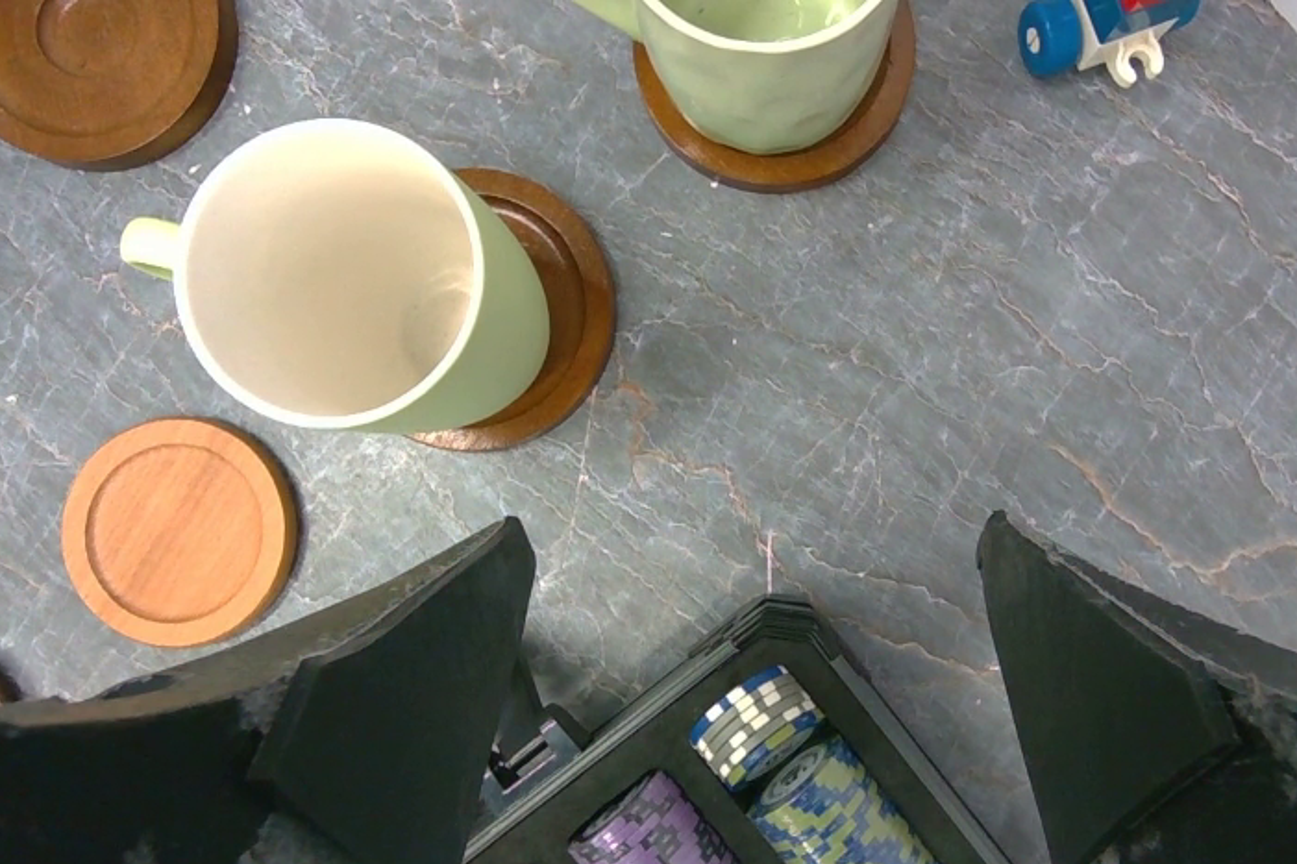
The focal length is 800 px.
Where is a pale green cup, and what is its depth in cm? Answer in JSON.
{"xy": [348, 269], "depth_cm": 26.1}
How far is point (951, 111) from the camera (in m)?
0.319
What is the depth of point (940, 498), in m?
0.314
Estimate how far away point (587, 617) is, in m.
0.314
